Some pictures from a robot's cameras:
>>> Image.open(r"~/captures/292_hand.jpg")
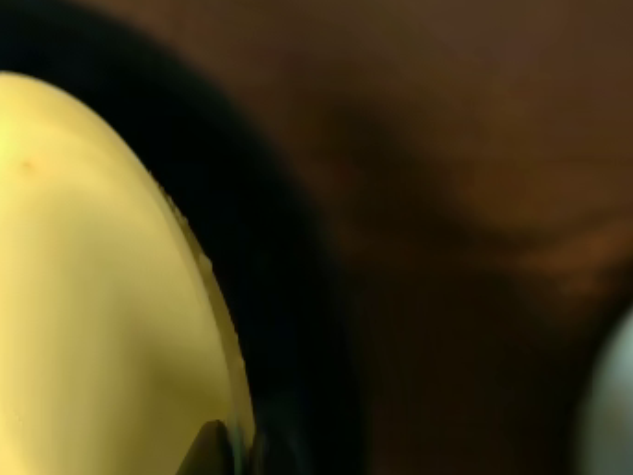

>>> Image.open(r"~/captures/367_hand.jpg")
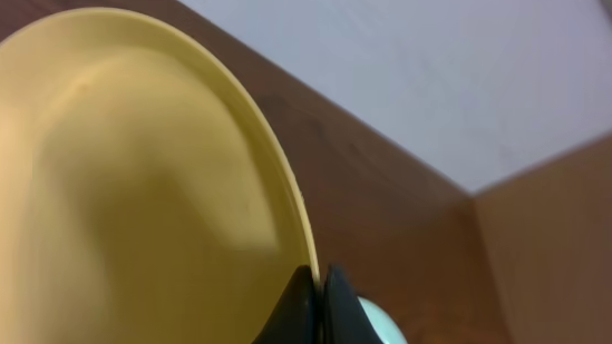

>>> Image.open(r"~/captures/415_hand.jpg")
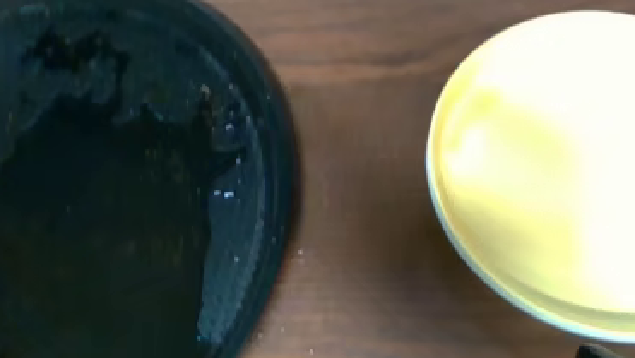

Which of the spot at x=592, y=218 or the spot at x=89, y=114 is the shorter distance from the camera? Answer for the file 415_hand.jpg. The spot at x=592, y=218 is closest.
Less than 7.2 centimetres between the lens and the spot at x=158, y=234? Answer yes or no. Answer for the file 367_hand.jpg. No.
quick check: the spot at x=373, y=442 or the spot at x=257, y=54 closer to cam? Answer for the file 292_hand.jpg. Should be the spot at x=373, y=442.
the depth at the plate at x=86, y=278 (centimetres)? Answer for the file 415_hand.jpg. Close to 32 centimetres.
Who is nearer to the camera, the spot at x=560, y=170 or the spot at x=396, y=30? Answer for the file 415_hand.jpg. The spot at x=560, y=170 is in front.
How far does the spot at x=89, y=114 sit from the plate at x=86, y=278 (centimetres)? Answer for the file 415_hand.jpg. Best guess: 11 centimetres.
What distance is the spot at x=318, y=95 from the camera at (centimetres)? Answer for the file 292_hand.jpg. It's roughly 25 centimetres from the lens.
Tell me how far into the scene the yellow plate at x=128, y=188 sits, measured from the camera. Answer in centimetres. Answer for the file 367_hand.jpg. 13 centimetres or so.
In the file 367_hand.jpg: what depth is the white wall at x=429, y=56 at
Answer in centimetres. Somewhere near 54 centimetres.
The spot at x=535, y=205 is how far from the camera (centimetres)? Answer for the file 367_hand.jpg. It's 70 centimetres away.
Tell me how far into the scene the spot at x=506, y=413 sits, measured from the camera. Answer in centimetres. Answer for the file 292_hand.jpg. 23 centimetres.
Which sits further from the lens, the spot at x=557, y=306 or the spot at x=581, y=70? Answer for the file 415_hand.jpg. the spot at x=581, y=70
